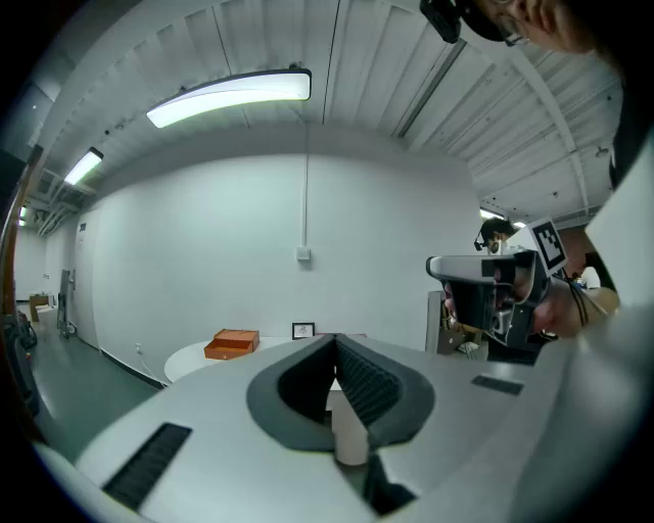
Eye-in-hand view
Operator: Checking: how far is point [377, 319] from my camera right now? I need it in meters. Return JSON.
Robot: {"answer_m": 1.076}
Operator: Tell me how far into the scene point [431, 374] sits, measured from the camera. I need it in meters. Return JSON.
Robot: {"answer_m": 0.051}
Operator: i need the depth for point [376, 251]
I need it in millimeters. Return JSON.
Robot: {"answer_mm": 1117}
